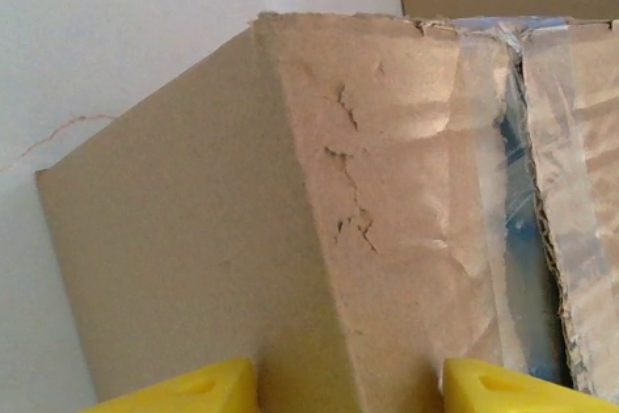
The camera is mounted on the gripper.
### Turning the picture 90 degrees anticlockwise into portrait, which half would hold the slit @ column 523, row 207, the top or bottom?
top

### Dragging the slit @ column 523, row 207 to the right in the image: away from the centre or toward the centre?
away from the centre

